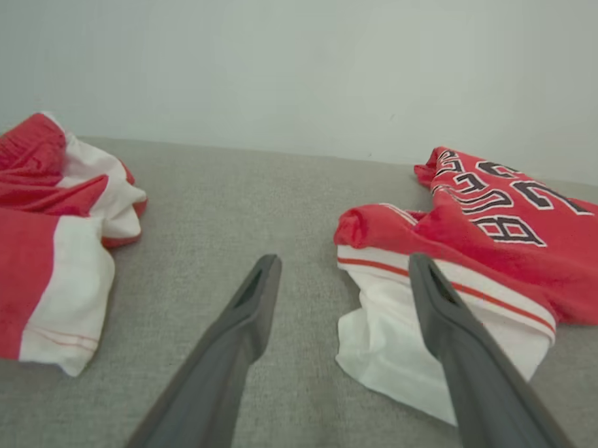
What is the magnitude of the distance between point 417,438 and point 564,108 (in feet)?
2.411

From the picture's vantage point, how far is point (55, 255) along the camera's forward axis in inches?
5.93

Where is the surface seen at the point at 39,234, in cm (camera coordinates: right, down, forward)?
(-11.6, 0.5, 15.4)

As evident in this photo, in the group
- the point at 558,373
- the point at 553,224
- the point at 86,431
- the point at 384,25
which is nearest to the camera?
the point at 86,431

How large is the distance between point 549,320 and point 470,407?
14.3 centimetres

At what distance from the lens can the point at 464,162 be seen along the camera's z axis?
0.285 m

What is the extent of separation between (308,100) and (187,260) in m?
0.372

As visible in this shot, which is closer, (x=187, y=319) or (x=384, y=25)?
(x=187, y=319)

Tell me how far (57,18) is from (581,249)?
58.5 centimetres

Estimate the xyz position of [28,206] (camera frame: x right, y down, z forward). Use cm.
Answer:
(-13.6, -0.9, 17.2)

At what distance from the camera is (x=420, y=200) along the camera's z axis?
30.1 centimetres

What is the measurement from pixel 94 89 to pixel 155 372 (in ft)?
1.401

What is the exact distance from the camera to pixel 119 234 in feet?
0.627

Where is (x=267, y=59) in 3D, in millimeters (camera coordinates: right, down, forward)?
(-45, -233, 453)

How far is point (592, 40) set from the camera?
50.8 centimetres

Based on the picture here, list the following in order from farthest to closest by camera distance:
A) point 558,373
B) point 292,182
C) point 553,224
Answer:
point 292,182, point 553,224, point 558,373

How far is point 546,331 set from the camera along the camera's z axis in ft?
0.503

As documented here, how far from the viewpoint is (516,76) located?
0.532 metres

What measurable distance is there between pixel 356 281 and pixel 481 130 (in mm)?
554

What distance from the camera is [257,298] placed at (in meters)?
0.087

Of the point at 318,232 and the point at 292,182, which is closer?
the point at 318,232

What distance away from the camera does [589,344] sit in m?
0.184
